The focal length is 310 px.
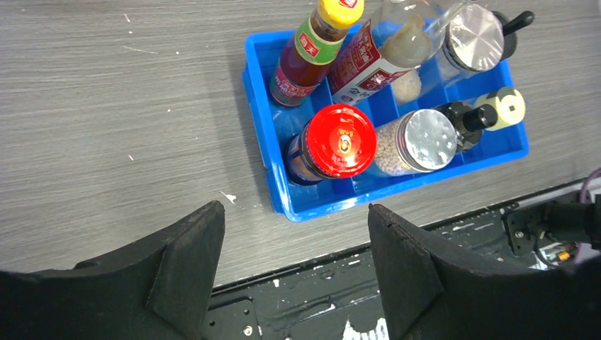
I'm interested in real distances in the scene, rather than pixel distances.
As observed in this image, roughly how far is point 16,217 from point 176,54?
0.244 metres

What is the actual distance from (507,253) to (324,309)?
1.047 feet

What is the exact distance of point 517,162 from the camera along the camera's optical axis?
20.11 inches

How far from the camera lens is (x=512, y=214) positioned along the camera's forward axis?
48.8 centimetres

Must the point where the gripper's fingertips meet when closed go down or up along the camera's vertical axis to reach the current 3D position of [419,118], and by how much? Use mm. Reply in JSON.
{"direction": "up", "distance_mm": 66}

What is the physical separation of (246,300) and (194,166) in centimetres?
17.3

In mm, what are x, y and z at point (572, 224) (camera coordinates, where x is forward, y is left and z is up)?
(461, -415, -81)

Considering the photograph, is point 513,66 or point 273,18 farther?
point 513,66

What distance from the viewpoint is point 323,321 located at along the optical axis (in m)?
0.392

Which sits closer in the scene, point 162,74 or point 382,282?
point 382,282

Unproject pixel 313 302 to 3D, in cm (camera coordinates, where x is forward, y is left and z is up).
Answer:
(39.5, -1.7, -16.8)

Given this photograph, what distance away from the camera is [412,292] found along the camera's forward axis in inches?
3.56

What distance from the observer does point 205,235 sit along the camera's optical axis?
118 millimetres

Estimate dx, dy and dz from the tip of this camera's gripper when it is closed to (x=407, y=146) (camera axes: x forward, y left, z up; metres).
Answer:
(0.121, -0.097, 0.040)

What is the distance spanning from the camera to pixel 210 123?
376mm

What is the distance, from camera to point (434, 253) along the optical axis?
0.270ft

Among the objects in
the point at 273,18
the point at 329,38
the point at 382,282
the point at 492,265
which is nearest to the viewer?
the point at 492,265

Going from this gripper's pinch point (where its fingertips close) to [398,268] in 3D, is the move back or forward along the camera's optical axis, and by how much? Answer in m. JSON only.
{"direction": "back", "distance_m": 0.047}

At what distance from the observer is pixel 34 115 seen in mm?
325

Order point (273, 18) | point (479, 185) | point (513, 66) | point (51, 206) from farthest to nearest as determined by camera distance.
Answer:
point (513, 66), point (479, 185), point (273, 18), point (51, 206)

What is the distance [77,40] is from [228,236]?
0.928 ft

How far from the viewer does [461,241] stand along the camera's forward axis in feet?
1.525

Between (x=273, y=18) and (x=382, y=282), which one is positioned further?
(x=273, y=18)

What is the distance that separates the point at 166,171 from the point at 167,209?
45mm

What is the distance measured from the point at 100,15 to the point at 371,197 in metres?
0.373

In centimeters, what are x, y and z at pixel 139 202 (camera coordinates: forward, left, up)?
(34.6, 18.3, -3.5)

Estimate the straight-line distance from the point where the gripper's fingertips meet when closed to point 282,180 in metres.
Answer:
0.157
